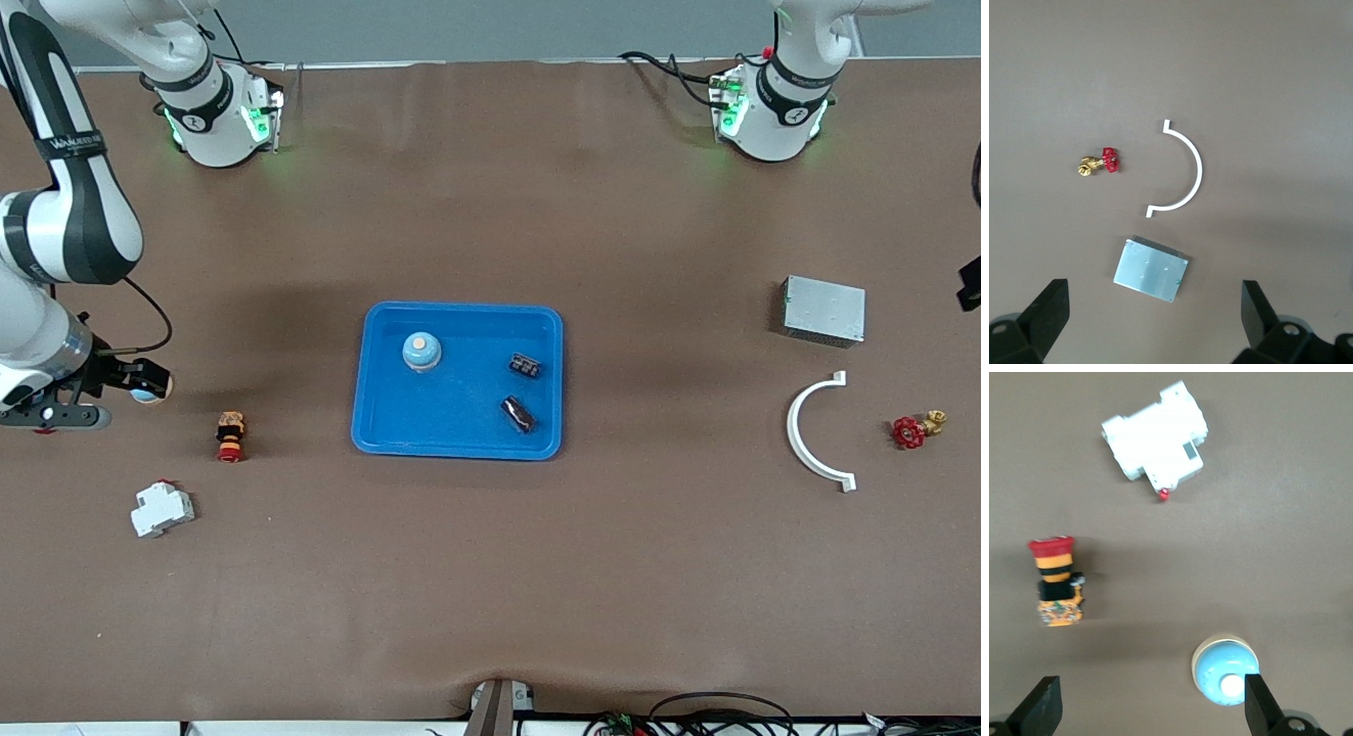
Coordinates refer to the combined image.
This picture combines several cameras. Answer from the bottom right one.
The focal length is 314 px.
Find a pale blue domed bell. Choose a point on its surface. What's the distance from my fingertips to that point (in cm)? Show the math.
Where the fingertips would meet: pixel (1152, 680), depth: about 16.4 cm
Pale blue domed bell: pixel (1224, 671), depth: about 27.5 cm
Ahead = object depth - fingertip depth = 27.5 - 16.4 = 11.1 cm
Right of the fingertips: about 5.6 cm
Down from the fingertips: about 3.2 cm
Total distance = sqrt(ahead^2 + right^2 + down^2) = sqrt(11.1^2 + 5.6^2 + 3.2^2) = 12.8 cm
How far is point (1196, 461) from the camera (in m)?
0.25
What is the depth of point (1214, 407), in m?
0.28
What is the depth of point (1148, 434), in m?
0.25
